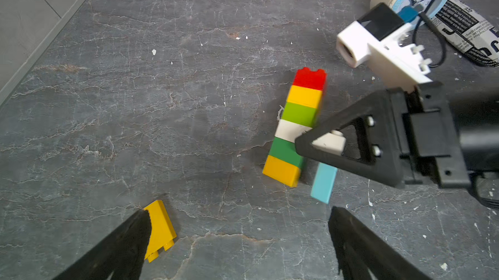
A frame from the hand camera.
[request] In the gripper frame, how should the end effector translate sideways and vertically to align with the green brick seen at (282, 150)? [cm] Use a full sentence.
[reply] It's 4.5 centimetres to the right and 3.2 centimetres down in the gripper's frame.
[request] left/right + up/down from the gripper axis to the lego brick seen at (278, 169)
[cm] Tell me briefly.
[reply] Go 4.0 centimetres to the right and 4.6 centimetres down.
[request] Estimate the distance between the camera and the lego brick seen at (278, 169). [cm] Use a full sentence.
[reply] The lego brick seen at (278, 169) lies at roughly 19.5 centimetres from the camera.
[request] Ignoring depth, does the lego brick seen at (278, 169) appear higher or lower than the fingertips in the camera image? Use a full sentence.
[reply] In the camera image, the lego brick seen at (278, 169) appears higher than the fingertips.
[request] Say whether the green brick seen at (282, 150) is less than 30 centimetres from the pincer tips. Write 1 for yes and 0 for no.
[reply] 1
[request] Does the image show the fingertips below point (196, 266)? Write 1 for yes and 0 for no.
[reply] 0.
